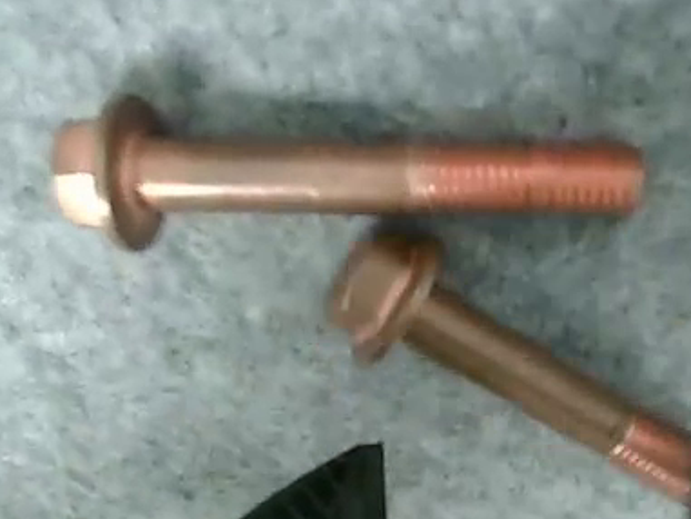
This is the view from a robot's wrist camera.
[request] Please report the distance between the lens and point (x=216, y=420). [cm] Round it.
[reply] 15 cm.
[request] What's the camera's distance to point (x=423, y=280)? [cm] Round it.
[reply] 11 cm.
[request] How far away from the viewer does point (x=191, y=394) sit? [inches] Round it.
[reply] 6 in.
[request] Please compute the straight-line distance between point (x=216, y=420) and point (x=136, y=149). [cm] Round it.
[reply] 6 cm.
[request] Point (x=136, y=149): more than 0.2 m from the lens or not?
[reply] No.
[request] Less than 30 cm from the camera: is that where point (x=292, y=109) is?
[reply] Yes.
